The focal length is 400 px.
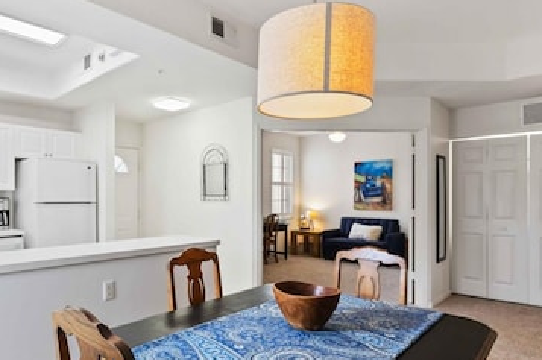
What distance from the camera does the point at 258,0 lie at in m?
3.06

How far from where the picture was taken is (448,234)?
558 centimetres

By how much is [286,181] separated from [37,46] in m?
6.30

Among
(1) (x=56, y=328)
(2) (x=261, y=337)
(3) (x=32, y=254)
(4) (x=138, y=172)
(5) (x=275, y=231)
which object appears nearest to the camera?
(1) (x=56, y=328)

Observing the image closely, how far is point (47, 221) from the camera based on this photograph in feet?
13.6

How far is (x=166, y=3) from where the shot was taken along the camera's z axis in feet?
8.90

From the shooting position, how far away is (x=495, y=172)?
547cm

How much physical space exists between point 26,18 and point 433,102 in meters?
4.27

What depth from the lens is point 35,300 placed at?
6.33ft

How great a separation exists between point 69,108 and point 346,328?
15.8 feet

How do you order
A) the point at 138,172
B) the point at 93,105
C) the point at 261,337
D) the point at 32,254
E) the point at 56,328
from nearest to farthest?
the point at 56,328
the point at 261,337
the point at 32,254
the point at 93,105
the point at 138,172

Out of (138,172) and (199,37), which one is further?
(138,172)

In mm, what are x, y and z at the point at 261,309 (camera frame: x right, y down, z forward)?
(-57, 593, 1837)

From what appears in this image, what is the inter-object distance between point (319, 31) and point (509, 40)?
142 inches

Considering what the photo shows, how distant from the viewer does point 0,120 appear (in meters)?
4.43

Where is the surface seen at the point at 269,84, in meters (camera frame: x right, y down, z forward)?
(-0.02, -0.36, 1.55)

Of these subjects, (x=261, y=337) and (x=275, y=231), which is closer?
(x=261, y=337)

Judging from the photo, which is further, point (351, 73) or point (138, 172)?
point (138, 172)

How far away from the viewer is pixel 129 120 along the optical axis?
575 centimetres

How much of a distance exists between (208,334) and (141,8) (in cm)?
210

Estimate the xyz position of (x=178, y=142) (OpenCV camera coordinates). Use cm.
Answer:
(-132, -52, 544)

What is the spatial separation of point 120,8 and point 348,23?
5.16ft

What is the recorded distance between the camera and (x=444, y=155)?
5.45 meters
